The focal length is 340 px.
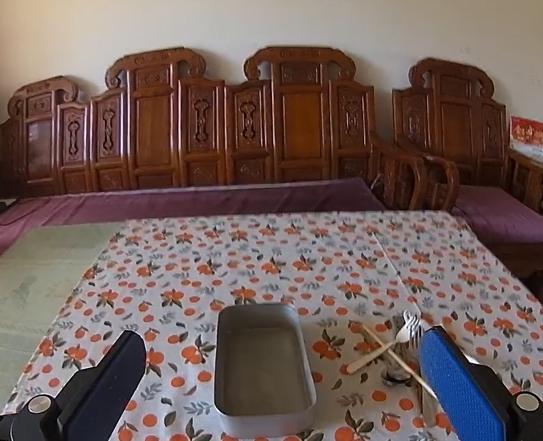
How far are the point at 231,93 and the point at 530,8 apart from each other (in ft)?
6.21

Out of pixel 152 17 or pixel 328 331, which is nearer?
pixel 328 331

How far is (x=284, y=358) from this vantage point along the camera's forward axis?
480mm

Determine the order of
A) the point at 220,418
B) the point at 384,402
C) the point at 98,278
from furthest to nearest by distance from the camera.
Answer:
1. the point at 98,278
2. the point at 384,402
3. the point at 220,418

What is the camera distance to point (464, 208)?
1221 millimetres

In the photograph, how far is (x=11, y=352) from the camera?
45.2cm

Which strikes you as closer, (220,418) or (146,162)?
(220,418)

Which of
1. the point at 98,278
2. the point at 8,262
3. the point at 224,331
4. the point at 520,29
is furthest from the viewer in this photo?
the point at 520,29

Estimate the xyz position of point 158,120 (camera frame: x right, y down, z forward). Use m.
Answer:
(-0.547, -0.484, 1.523)

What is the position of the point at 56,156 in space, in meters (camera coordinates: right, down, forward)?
(-1.165, -0.359, 1.545)

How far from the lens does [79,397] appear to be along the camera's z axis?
70 millimetres

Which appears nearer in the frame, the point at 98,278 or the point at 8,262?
the point at 98,278

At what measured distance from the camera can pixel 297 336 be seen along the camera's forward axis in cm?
51.0

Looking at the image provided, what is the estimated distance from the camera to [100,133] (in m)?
1.53

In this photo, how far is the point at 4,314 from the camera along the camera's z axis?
1.794ft

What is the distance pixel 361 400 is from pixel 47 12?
218.0 centimetres

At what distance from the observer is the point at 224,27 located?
1.43 m

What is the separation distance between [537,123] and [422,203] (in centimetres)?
123.3

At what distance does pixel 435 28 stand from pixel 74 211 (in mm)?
1976

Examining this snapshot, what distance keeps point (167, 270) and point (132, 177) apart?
3.358 ft

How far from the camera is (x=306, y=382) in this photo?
0.43 m

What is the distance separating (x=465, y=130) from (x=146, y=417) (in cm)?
180.6

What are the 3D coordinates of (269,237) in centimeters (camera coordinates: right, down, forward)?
(-0.6, 4.2, 84.5)
